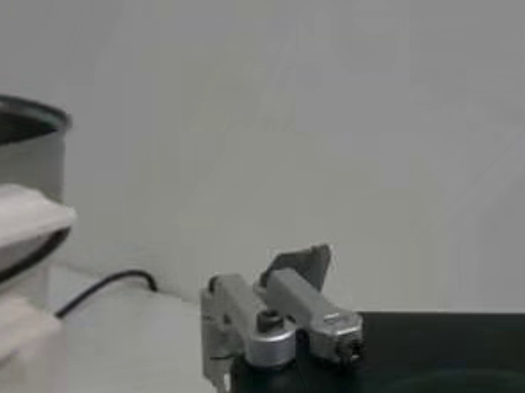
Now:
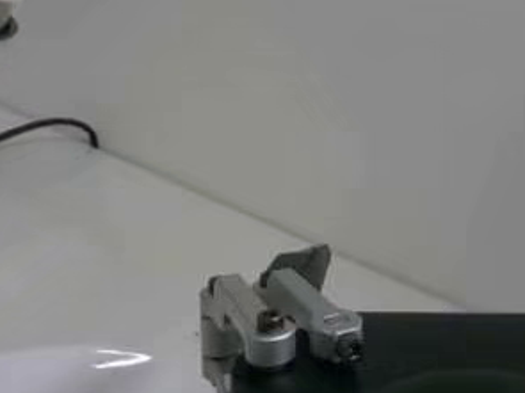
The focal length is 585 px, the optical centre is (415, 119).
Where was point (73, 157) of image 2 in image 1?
[136, 305]
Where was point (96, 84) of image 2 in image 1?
[148, 228]
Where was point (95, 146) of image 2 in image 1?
[153, 290]
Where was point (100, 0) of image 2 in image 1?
[136, 149]
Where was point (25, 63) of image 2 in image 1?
[78, 220]
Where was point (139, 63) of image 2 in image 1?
[184, 201]
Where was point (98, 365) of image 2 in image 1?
out of view
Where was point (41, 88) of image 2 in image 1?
[97, 241]
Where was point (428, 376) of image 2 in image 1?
on the gripper
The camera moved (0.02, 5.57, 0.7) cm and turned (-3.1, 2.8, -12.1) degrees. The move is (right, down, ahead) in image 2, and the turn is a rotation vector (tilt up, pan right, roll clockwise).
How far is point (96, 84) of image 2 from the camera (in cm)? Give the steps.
Same point in image 1: (148, 228)
Lens distortion: small
With the camera's turn undone = (148, 228) rotated by (3.1, -2.8, 12.1) degrees = (100, 136)
Parallax in y = 136 - 84 = 52 px
Pixels from centre = 136 - 119 = 17 px
Depth = (focal length * move down - pixels from centre * move ahead) / parallax = (585 * 5.57 - 17 * 0.7) / 52 = (3258.45 - 11.9) / 52 = 3246.55 / 52 = 62.4 cm
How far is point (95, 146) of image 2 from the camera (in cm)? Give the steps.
Same point in image 1: (153, 290)
Lens distortion: small
With the camera's turn undone = (153, 290) rotated by (3.1, -2.8, 12.1) degrees = (94, 198)
Parallax in y = 198 - 146 = 52 px
Pixels from centre = 198 - 119 = 79 px
Depth = (focal length * move down - pixels from centre * move ahead) / parallax = (585 * 5.57 - 79 * 0.7) / 52 = (3258.45 - 55.3) / 52 = 3203.15 / 52 = 61.6 cm
